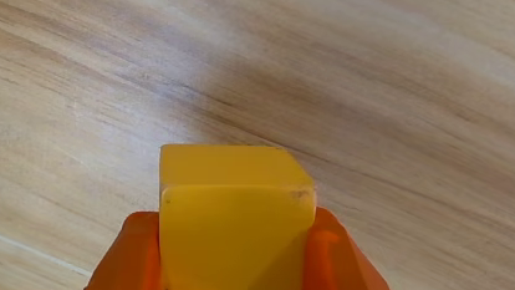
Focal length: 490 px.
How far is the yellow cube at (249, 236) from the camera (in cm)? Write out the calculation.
Physical size: about 3.8 cm
Opposite edges: (159, 236), (305, 236)
Size in the image = 305 - 159 = 146 px
Distance from the camera = focal length * physical size / size in the image = 490 * 3.8 / 146 = 12.8 cm
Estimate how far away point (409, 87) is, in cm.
19.6
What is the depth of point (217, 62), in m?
0.197
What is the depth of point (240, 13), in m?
0.189
